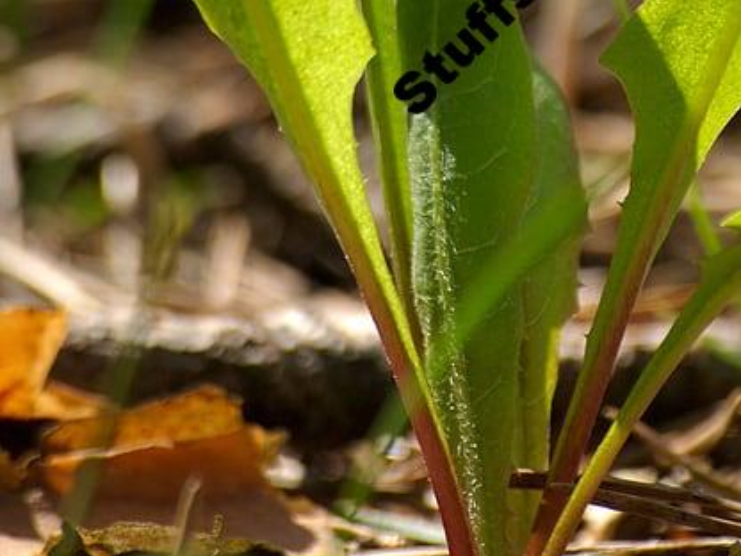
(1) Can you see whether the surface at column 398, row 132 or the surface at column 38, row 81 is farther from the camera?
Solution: surface at column 38, row 81
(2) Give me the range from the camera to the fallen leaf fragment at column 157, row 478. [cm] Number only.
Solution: 23.0
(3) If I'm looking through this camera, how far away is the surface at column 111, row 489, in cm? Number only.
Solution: 22.9
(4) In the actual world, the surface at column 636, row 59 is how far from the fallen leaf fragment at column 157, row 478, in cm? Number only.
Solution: 6.4
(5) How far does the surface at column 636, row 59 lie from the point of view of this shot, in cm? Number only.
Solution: 21.1
